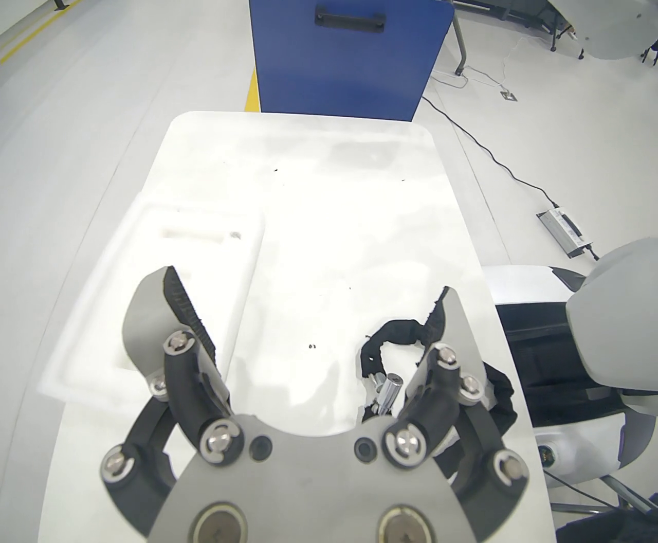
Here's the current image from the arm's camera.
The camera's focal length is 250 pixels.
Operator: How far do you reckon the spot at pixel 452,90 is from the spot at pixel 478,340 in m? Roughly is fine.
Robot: 2.3
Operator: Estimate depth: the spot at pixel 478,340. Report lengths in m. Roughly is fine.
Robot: 0.4
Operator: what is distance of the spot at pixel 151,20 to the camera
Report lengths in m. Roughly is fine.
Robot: 2.1
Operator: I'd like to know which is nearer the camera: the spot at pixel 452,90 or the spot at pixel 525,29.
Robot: spot at pixel 452,90
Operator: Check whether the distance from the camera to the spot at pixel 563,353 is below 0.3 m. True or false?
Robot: False
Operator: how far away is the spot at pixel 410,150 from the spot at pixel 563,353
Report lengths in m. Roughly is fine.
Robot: 0.7
